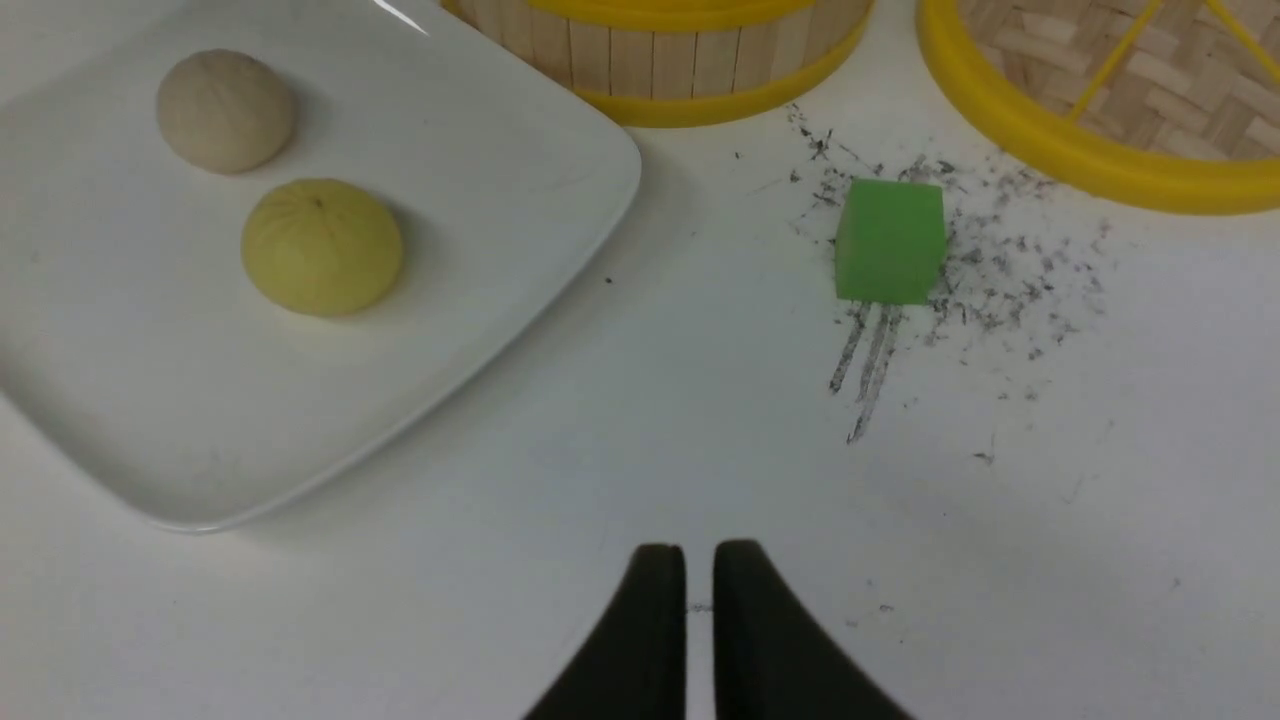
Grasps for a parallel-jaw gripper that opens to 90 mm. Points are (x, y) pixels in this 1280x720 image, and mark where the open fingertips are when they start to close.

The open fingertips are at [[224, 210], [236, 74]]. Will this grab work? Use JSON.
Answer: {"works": true}

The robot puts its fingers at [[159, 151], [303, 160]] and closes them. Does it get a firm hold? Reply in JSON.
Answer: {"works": true}

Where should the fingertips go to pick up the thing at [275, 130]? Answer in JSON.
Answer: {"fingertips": [[151, 169], [325, 109]]}

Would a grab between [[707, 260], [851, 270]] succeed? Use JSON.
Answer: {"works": false, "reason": "finger_hits_object"}

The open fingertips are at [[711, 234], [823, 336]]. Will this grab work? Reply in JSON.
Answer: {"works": false, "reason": "misses"}

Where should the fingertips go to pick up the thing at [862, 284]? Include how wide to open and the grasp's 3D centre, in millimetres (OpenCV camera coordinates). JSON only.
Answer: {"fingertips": [[809, 250], [951, 263]], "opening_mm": 57, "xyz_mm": [89, -48, 367]}

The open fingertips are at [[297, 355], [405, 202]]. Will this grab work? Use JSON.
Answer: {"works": true}

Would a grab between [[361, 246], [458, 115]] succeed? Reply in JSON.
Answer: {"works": false, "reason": "finger_hits_object"}

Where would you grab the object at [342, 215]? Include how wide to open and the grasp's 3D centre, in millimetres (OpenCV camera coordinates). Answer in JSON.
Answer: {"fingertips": [[229, 305], [428, 234]], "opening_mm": 77, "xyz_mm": [-125, -41, 348]}

